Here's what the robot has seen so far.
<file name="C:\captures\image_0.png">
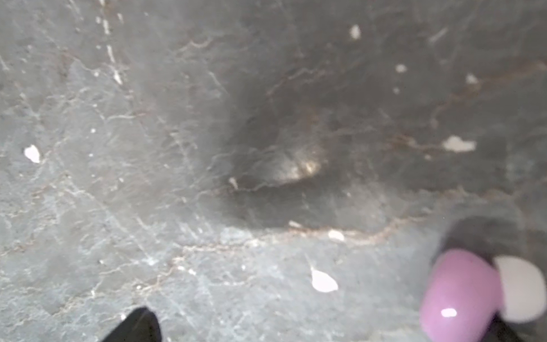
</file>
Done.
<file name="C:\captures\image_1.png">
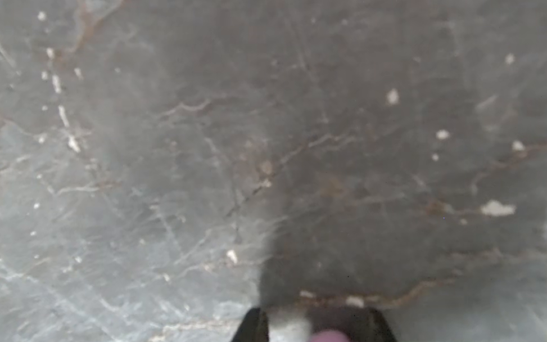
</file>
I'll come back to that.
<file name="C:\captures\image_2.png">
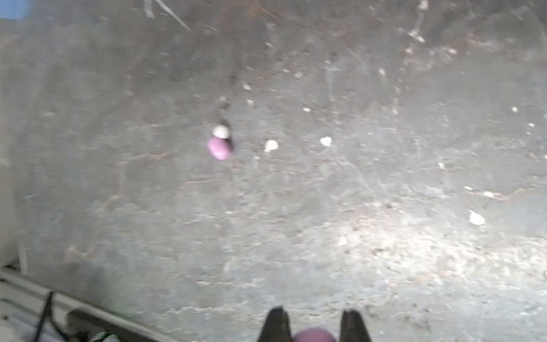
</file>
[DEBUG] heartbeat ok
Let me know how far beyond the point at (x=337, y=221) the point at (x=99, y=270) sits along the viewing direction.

8.6 inches

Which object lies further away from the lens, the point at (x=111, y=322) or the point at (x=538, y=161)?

the point at (x=111, y=322)

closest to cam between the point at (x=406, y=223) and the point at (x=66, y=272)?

the point at (x=406, y=223)

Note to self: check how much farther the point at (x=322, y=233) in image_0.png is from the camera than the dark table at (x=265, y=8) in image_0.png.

0.9 inches

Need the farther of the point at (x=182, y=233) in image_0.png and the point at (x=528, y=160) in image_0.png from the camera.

the point at (x=182, y=233) in image_0.png

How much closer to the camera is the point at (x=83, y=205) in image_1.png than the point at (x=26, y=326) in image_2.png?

21.9 inches

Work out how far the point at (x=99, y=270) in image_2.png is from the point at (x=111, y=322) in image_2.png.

2.3 inches

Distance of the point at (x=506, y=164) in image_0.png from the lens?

2.9 inches

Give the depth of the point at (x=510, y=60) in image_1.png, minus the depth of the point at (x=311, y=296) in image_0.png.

-2.3 inches

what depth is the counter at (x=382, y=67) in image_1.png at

2.6 inches

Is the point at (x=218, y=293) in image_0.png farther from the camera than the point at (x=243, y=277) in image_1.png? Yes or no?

yes

